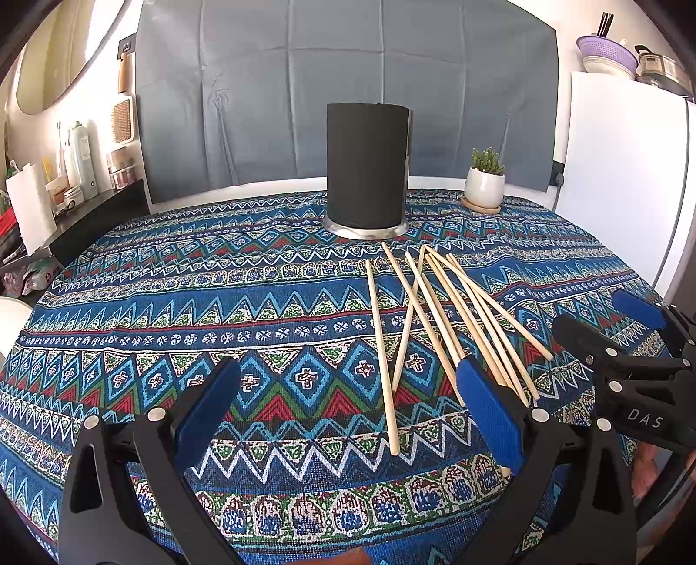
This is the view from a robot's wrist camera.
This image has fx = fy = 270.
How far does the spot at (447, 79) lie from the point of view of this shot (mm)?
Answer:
468 mm
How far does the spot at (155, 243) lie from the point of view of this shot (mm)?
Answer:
326 mm
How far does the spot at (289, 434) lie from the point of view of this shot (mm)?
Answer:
125 mm
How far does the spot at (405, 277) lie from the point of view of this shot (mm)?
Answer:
240 mm
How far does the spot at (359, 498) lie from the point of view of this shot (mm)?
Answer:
97 mm
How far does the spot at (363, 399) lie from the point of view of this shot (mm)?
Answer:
147 mm
